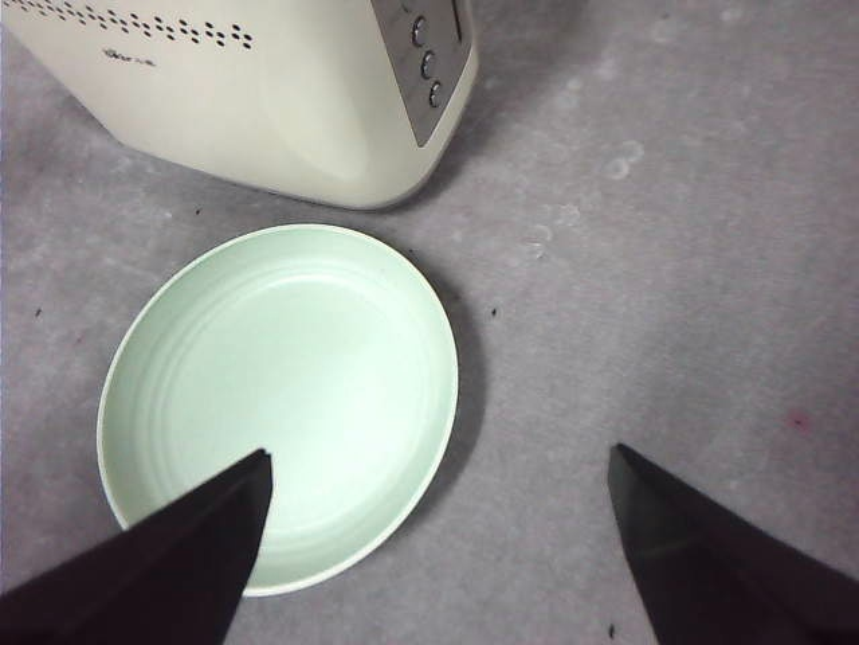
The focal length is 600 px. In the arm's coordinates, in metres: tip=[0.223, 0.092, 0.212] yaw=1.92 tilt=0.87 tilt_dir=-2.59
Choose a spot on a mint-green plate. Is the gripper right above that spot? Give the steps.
Mint-green plate: pixel (156, 364)
Going straight down, the gripper lands at: (531, 564)
Gap right in the image ≈ -0.208 m
Gap up in the image ≈ 0.109 m
Image right, in the arm's axes = (cos(yaw), sin(yaw)) = (cos(1.92), sin(1.92)) = (-0.342, 0.940)
Image up, in the arm's axes = (-sin(yaw), cos(yaw)) = (-0.940, -0.342)
Move = gap right × image right + gap up × image up = -0.208 × (-0.342, 0.940) + 0.109 × (-0.940, -0.342) = (-0.031, -0.233) m
Target = tip + move = (0.223, 0.092) + (-0.031, -0.233) = (0.192, -0.141) m
Distance to move = √((-0.031)² + (-0.233)²) = 0.235 m
Lined up (within 0.02 m)? 0.235 ≥ 0.02, so no
